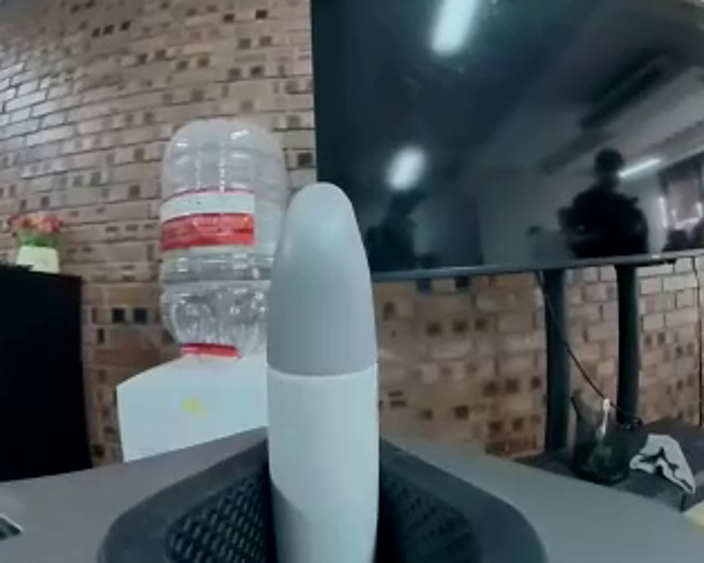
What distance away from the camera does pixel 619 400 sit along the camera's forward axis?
2.332ft

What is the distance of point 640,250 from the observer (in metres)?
0.555

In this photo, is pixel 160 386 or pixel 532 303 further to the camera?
pixel 532 303

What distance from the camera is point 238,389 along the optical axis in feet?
1.672

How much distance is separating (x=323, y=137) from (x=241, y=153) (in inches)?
6.30

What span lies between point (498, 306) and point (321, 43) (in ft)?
2.699

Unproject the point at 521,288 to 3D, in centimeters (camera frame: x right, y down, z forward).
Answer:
(50.6, 2.6, 97.2)

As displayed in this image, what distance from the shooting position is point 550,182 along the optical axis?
551 millimetres

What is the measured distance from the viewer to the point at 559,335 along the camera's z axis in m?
0.691

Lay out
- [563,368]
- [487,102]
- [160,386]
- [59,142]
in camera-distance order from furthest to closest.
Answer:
[59,142] → [563,368] → [487,102] → [160,386]

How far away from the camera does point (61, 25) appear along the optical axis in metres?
0.909

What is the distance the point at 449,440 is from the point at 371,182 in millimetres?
786

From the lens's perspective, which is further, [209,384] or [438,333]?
[438,333]

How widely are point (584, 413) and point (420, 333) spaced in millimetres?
459

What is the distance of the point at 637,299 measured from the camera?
70.0cm

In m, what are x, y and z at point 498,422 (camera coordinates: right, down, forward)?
(0.439, 0.423, 0.954)

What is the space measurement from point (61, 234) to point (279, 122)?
818mm

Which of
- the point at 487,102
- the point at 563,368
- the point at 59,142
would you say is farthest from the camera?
the point at 59,142

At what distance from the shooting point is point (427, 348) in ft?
3.103

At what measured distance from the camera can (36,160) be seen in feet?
2.924

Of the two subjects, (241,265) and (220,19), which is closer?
(241,265)

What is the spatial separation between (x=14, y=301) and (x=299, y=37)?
1.163 meters

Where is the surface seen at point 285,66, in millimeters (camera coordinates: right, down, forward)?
(-207, -698, 959)
